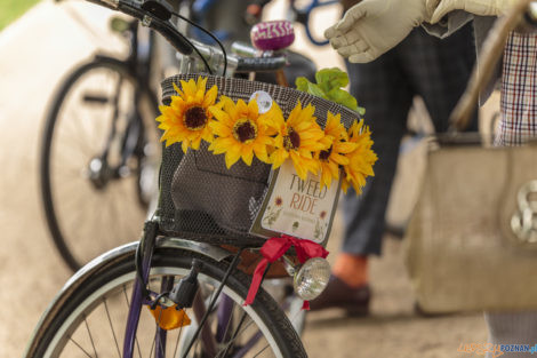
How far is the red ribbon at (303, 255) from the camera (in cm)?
422.7
